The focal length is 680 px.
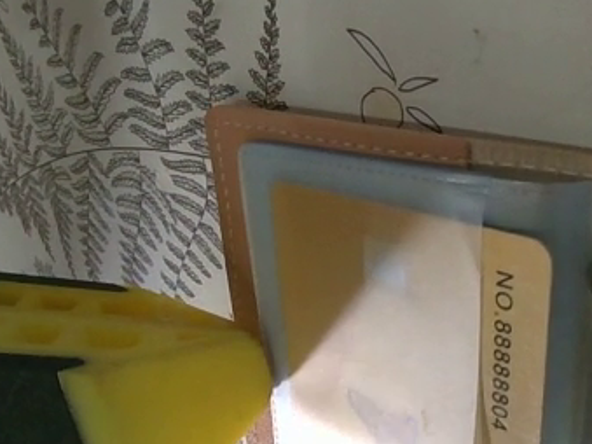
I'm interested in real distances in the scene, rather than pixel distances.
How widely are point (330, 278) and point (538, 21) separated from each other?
0.177 ft

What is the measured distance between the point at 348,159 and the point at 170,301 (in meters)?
0.06

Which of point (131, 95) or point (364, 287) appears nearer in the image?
point (364, 287)

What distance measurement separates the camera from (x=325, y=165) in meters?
0.11

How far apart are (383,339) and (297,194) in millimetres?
29

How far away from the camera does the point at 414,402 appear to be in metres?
0.11

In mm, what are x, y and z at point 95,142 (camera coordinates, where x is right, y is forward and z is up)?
(-50, 179, 20)

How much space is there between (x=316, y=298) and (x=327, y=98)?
3.5cm

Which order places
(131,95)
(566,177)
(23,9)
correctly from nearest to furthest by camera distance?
(566,177)
(131,95)
(23,9)

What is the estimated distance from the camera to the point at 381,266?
10.9 cm

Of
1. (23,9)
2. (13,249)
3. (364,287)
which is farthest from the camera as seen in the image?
(13,249)

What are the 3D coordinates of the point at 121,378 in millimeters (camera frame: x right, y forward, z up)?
(-28, 111, -25)

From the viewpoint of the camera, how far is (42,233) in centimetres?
22.0

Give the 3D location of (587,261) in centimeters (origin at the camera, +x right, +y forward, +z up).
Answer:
(3.9, 8.7, -0.5)

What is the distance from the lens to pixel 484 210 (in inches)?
3.63

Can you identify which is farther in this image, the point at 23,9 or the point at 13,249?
the point at 13,249

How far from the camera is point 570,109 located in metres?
0.09

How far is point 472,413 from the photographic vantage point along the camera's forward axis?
104mm

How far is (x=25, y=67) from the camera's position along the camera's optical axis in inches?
7.69

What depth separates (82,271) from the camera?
0.21 meters

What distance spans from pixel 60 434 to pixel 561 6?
0.313 feet

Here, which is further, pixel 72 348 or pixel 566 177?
pixel 72 348

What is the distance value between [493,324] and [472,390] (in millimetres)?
13
